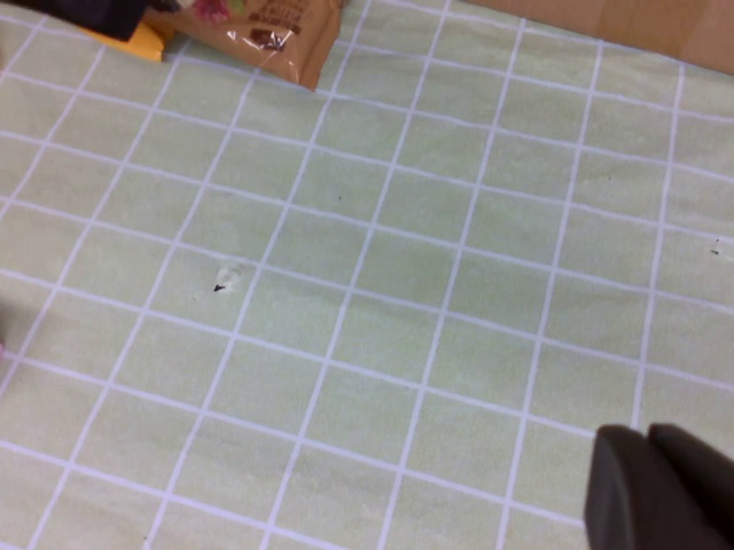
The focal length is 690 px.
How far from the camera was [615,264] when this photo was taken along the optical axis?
0.355 meters

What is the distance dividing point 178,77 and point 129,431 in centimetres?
21.3

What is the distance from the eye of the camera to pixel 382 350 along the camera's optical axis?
33.7cm

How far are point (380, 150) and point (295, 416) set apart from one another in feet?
0.516

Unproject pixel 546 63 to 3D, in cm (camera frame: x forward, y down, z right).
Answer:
(41.4, -13.5, 10.7)

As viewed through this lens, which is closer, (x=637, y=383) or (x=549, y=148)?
(x=637, y=383)

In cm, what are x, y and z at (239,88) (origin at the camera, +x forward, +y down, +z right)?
(41.0, -11.9, -7.4)

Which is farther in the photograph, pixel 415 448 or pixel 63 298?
pixel 63 298

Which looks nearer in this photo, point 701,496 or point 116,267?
point 701,496

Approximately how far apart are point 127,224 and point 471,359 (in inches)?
7.61

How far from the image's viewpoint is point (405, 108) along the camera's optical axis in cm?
40.1

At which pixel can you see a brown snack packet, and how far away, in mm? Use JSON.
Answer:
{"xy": [258, 29], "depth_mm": 402}

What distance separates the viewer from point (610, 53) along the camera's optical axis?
416 mm

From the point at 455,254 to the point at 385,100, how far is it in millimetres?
108

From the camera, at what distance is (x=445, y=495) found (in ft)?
1.007

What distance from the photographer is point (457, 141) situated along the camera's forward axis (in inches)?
15.37

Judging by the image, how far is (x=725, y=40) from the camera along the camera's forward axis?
1.268ft

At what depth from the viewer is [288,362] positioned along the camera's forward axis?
1.099ft
